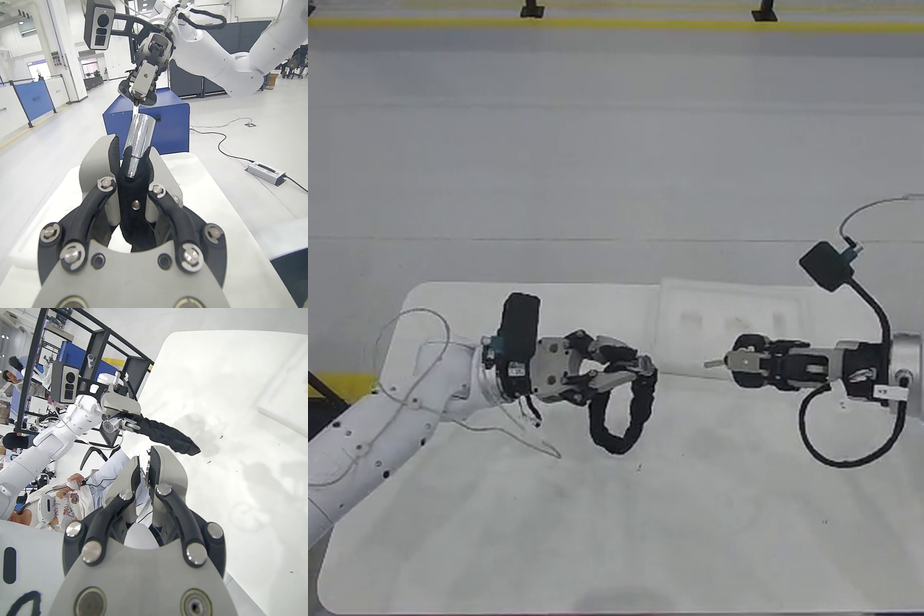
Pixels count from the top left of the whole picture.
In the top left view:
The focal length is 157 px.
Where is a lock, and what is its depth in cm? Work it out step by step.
Position in the image: (139, 139)
Endpoints: (126, 142), (147, 148)
Size in pixels = √((147 − 126)² + (148 − 142)²) = 22 px
Actual size ≈ 1.8 cm
Depth = focal length × actual size ÷ size in pixels = 157 × 1.8 ÷ 22 = 12.8 cm
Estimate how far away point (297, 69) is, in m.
4.663
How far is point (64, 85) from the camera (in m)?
5.800
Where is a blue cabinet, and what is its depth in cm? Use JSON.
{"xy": [168, 123], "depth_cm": 72.9}
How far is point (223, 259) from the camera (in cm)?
6.3
